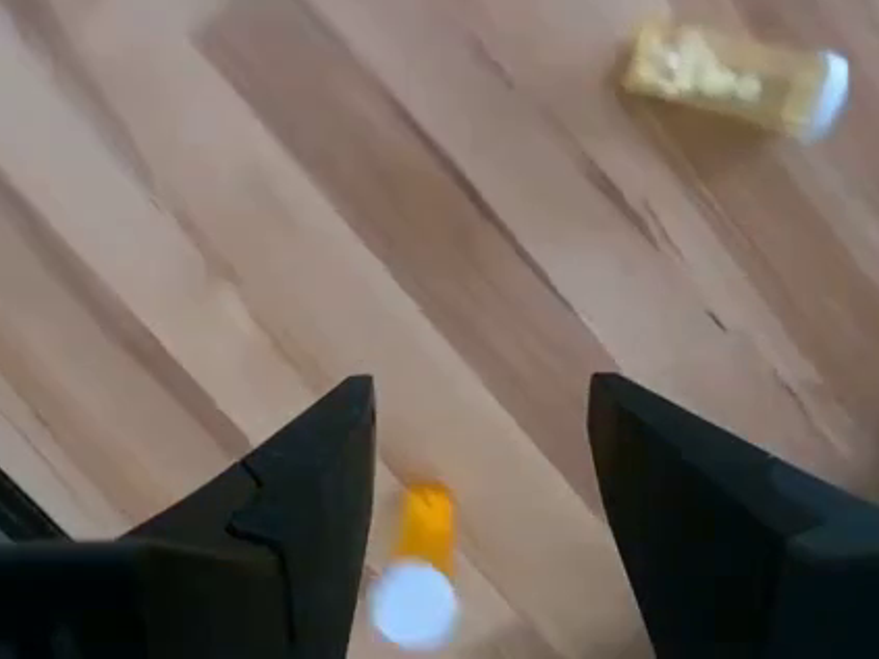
Q1. Would it be false to say the white cap @ 412,597 is to the right of the bottle @ 699,67 from the camera's view?
A1. yes

Q2. If the white cap @ 412,597 got shoved away from the bottle @ 699,67, would it move to the right from the camera's view?
A2. no

Q3. A caption banner slides in from one edge of the photo. From which edge, bottom or top, must it come to cover the white cap @ 412,597 before the bottle @ 699,67?
A3. bottom

Q4. Which of the bottle @ 699,67 or the white cap @ 412,597 would a wiper moving downward from the image's top border reach sooner?
A4. the bottle

